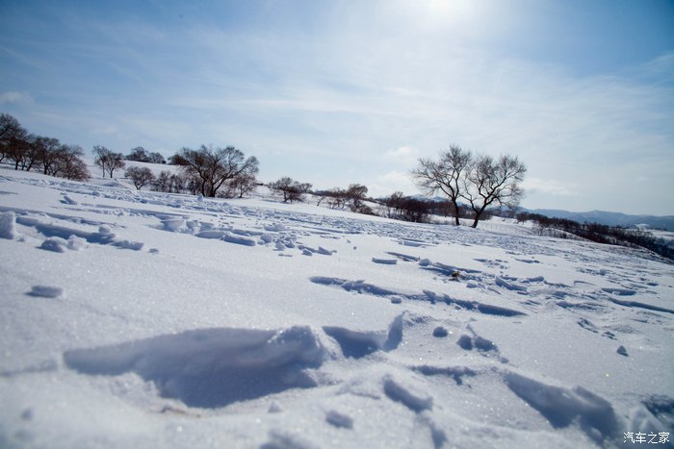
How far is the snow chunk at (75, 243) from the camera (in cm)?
187.6
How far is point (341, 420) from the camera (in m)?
0.854
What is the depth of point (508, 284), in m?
2.725
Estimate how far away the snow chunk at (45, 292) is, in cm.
112.9
